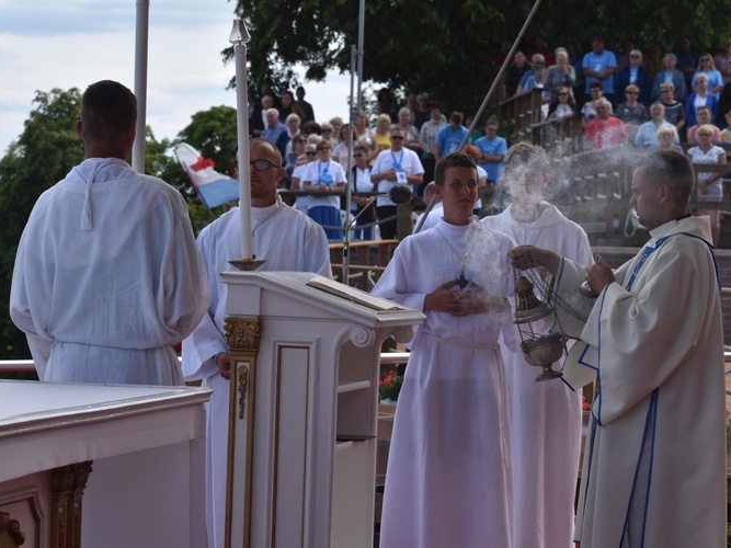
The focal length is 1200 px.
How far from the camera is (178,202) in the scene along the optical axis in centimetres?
377

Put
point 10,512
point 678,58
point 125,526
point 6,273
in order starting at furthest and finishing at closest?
point 6,273 → point 678,58 → point 125,526 → point 10,512

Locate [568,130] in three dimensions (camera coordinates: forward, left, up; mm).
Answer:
(14553, -2454, 1731)

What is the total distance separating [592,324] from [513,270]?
0.64 meters

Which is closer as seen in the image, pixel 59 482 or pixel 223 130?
pixel 59 482

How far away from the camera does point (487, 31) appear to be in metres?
22.7

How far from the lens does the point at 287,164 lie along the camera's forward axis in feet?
50.4

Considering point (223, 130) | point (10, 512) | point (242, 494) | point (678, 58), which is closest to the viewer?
point (10, 512)

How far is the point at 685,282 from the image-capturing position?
4.13 meters

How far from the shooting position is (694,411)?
13.8ft

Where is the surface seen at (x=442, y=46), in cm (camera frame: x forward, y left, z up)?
(2237, -143, 424)

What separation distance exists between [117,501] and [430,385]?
2.25 metres

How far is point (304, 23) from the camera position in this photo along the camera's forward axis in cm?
2410

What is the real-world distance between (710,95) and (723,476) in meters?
11.9

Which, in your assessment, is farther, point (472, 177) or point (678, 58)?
point (678, 58)

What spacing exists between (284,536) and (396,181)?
393 inches

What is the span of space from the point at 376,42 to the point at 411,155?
31.8 feet

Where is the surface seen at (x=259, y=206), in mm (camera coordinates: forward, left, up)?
(5188, 460, 292)

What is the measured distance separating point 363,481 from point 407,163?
31.7ft

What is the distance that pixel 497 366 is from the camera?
206 inches

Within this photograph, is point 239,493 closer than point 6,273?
Yes

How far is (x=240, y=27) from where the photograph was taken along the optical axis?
3.62m

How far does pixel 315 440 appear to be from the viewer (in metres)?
3.69
